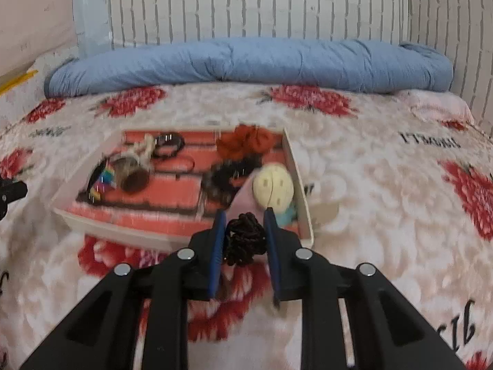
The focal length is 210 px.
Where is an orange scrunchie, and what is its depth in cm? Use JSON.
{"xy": [247, 140], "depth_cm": 30.8}
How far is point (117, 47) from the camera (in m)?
1.009
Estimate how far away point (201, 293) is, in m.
0.062
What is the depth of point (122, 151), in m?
0.361
